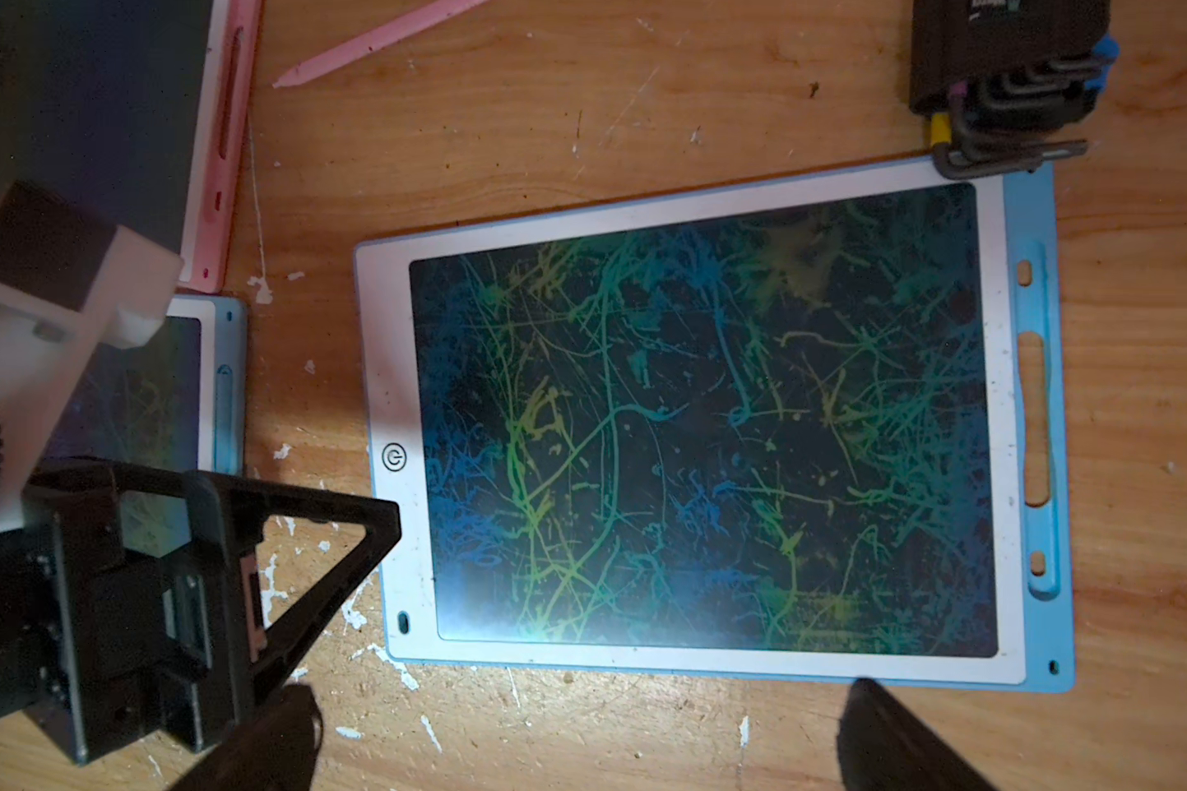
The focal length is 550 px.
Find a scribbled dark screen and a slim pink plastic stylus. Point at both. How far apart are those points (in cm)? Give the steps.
Scribbled dark screen: at (704, 420), depth ≈ 23.0 cm
Slim pink plastic stylus: at (387, 32), depth ≈ 25.8 cm
Offset across the image ≈ 21.9 cm
Depth offset = 25.8 - 23.0 = 2.8 cm
Distance = √(offset across the image² + depth offset²) = √(21.9² + 2.8²) = 22.1 cm
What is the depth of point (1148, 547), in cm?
19.6
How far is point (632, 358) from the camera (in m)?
0.236
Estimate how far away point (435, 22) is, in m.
0.253
